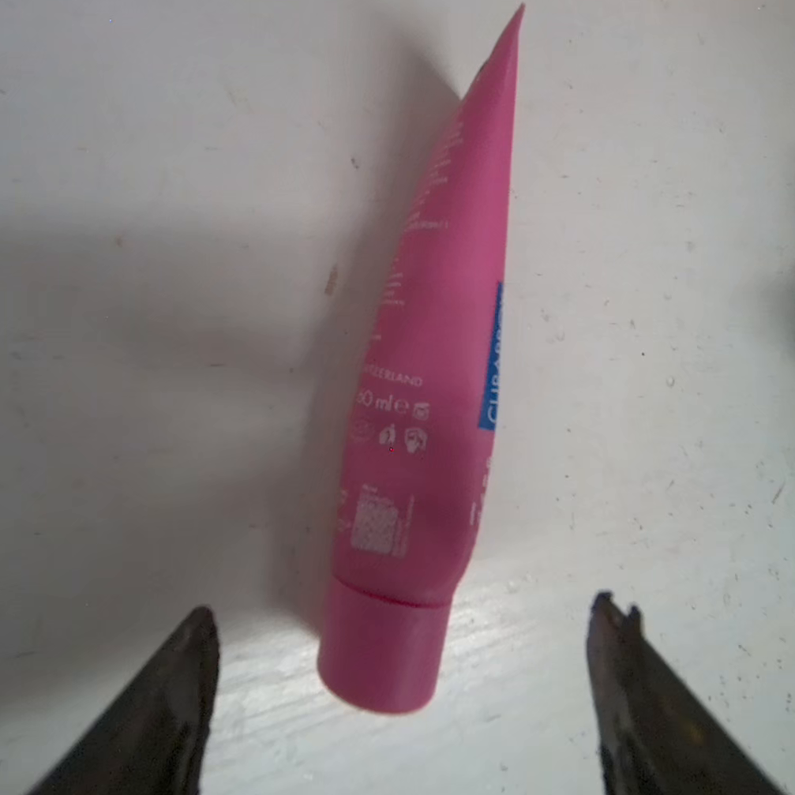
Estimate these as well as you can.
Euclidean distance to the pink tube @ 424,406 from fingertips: 4 centimetres
